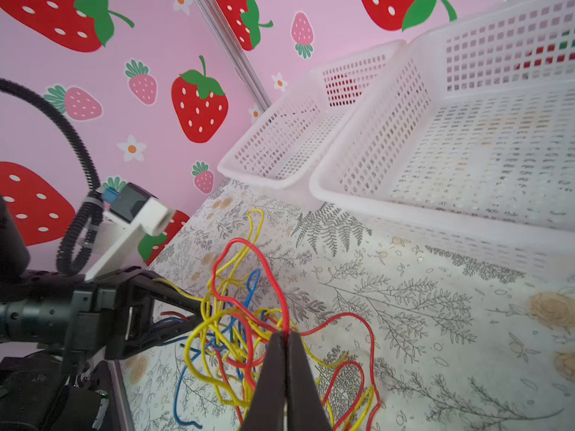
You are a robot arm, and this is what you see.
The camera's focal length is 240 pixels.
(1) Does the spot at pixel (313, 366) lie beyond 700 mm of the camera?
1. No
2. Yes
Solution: 1
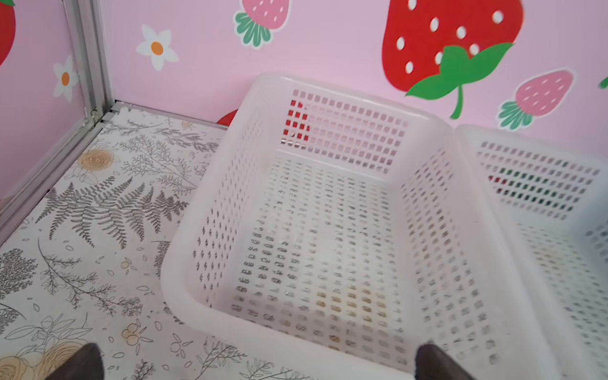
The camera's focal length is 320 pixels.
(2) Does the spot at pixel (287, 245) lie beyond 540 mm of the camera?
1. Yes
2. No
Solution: 2
